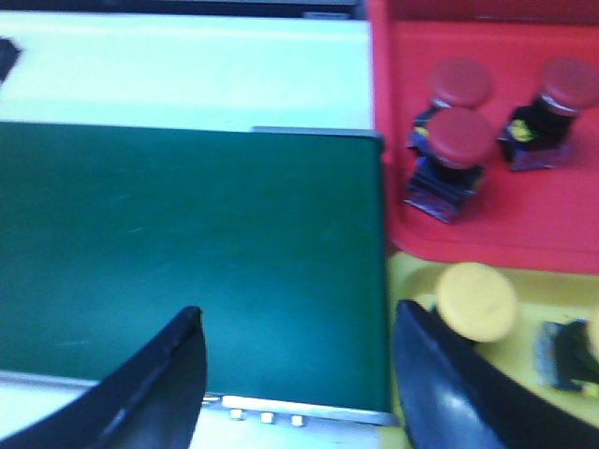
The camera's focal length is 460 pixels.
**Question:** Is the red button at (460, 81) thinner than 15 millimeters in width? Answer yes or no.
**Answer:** no

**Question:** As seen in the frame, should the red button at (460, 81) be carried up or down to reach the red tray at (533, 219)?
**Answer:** down

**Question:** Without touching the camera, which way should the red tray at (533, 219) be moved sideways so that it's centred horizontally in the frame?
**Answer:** left

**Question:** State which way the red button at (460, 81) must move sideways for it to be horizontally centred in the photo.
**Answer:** left

